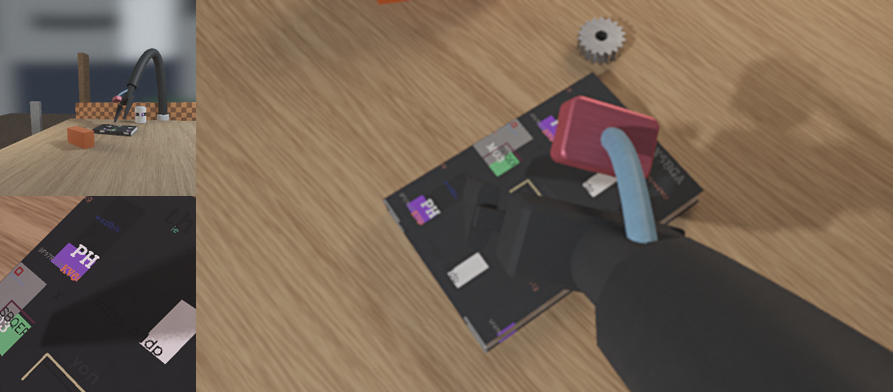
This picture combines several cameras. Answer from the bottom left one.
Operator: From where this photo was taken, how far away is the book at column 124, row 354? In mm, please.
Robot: 149 mm.
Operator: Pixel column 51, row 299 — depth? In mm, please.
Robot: 170 mm.
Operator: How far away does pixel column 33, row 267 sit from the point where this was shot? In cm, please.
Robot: 18.2 cm.
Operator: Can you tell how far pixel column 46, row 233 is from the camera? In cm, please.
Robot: 22.1 cm.
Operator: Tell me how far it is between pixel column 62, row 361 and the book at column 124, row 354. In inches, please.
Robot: 1.2 in.
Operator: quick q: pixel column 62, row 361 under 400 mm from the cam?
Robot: Yes.
